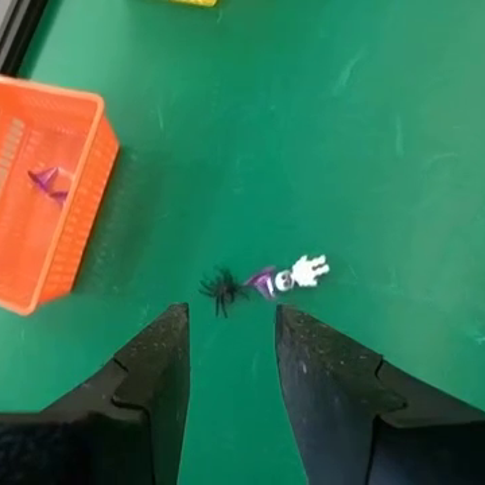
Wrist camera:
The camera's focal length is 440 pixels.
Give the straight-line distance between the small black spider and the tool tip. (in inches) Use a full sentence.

From the end effector fingertips to the small black spider it is 7.7 inches.

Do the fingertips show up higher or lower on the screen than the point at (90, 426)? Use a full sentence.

In the photo, the fingertips appear higher than the point at (90, 426).

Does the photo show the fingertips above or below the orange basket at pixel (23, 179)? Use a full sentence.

In the photo, the fingertips are below the orange basket at pixel (23, 179).

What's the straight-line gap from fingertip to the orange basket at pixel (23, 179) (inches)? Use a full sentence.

From the end effector fingertips to the orange basket it is 11.9 inches.

